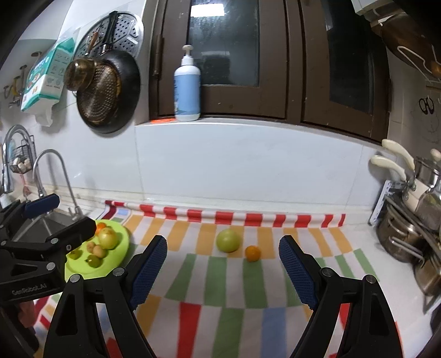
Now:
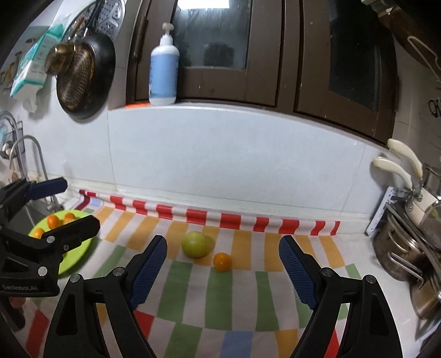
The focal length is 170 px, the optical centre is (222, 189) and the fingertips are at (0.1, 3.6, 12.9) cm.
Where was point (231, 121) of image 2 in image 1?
[250, 134]
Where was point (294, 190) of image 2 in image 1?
[305, 190]
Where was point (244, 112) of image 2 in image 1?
[261, 126]
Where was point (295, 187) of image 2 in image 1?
[306, 186]
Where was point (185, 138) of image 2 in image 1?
[211, 150]
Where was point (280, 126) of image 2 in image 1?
[291, 136]
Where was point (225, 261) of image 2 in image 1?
[255, 252]
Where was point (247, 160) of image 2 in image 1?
[265, 167]
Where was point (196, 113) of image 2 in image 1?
[220, 128]
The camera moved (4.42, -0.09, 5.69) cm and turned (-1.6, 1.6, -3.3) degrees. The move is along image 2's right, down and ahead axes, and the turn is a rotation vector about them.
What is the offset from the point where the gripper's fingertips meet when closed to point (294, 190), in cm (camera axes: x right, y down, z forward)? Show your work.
Match in image 1: (305, 190)
Lens distortion: small
Without the rotation = (305, 190) rotated by (1.6, -1.6, 3.3) degrees = (299, 190)
Parallax in x = 299 − 294 = 5 px, too small to triangulate
Estimated depth ≈ 34.5 cm
Right of the camera ≈ 15.5 cm
Down from the camera ≈ 0.3 cm
From the fingertips = (right, down, depth) − fingertips = (15.5, 0.3, 34.5) − (0.1, 3.6, 12.9) = (15.4, -3.3, 21.6) cm
Would the fingertips close on that exact spot? no
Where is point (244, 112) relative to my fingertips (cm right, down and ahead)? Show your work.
Match in image 1: (261, 126)
Lens distortion: too large to triangulate
Estimated depth ≈ 28.2 cm
Right of the camera ≈ 3.9 cm
Down from the camera ≈ -13.8 cm
From the fingertips = (right, down, depth) − fingertips = (3.9, -13.8, 28.2) − (0.1, 3.6, 12.9) = (3.8, -17.4, 15.3) cm
Would the fingertips close on that exact spot? no
